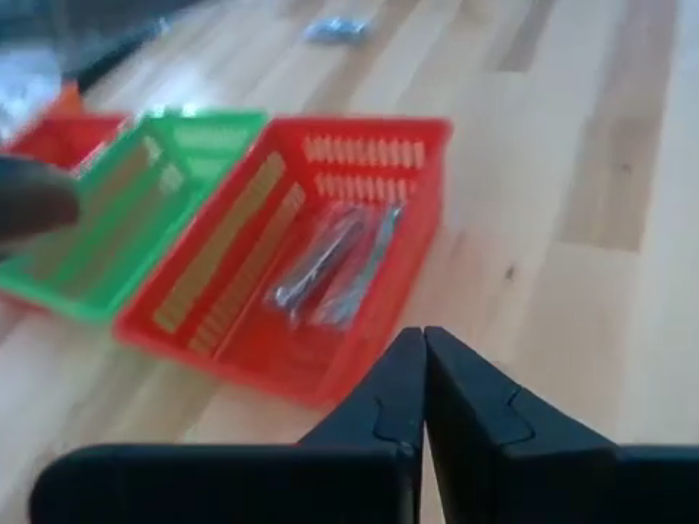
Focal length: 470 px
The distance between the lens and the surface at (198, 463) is 34 mm.
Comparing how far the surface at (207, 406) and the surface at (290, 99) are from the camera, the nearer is the surface at (207, 406).
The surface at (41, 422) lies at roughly 267 mm from the camera.
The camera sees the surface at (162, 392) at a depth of 254 mm.
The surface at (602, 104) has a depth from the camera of 286 mm.
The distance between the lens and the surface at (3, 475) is 253 mm.
